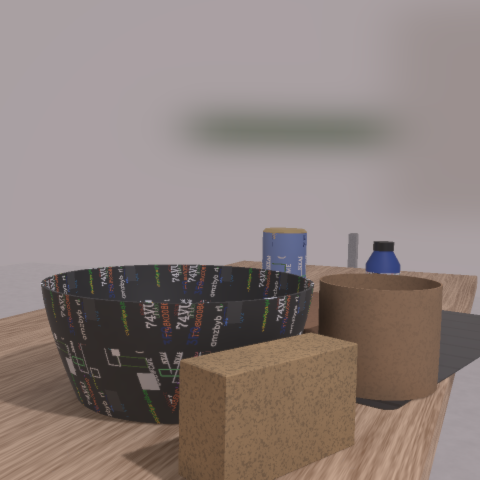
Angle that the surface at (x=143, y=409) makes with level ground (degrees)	69 deg
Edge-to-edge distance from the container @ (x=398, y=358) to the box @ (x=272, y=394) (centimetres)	8cm
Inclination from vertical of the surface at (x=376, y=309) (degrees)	0 deg
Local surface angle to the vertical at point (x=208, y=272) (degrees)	8 deg
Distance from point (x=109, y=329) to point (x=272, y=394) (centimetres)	13cm
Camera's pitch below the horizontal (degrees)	4 deg
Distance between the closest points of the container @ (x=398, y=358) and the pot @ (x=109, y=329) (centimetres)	1cm
